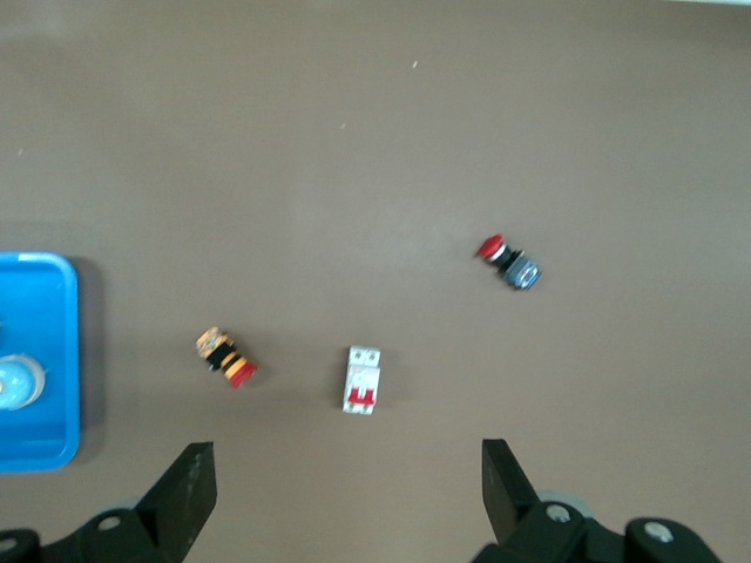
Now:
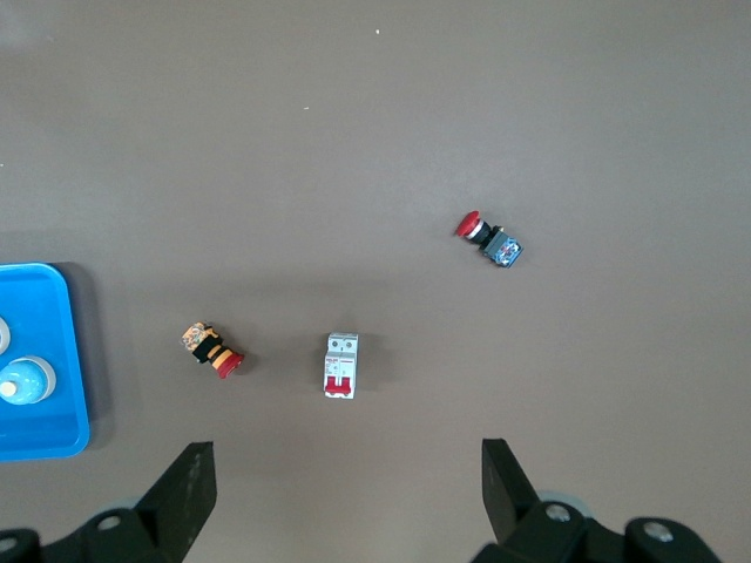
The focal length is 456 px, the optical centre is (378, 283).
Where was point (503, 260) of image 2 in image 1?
[523, 283]
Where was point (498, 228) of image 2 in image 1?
[518, 252]
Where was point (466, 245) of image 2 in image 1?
[486, 268]
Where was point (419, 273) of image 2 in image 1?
[441, 292]
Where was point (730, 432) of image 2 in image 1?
[721, 460]
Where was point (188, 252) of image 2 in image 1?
[210, 256]
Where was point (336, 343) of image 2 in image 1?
[359, 355]
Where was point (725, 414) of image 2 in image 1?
[717, 442]
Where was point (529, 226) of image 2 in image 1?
[545, 254]
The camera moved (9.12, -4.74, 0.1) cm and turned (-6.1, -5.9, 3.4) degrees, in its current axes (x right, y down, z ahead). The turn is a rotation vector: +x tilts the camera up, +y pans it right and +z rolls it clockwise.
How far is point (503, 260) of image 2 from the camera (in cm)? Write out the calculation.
Match in image 1: (523, 283)
Lens distortion: small
Without the rotation = (523, 283) rotated by (6.1, 5.9, -3.4) degrees = (576, 223)
Shift in x = 576 - 503 = 73 px
Pixels from centre = 576 - 378 = 198 px
Depth = (focal length * move right - pixels from centre * move ahead) / shift = (456 * 9.12 - 198 * 0.1) / 73 = (4158.72 - 19.8) / 73 = 4138.92 / 73 = 56.7 cm
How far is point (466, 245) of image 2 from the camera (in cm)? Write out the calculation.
Match in image 1: (486, 268)
Lens distortion: small
Without the rotation = (486, 268) rotated by (6.1, 5.9, -3.4) degrees = (536, 210)
Shift in x = 536 - 466 = 70 px
Pixels from centre = 536 - 378 = 158 px
Depth = (focal length * move right - pixels from centre * move ahead) / shift = (456 * 9.12 - 158 * 0.1) / 70 = (4158.72 - 15.8) / 70 = 4142.92 / 70 = 59.2 cm
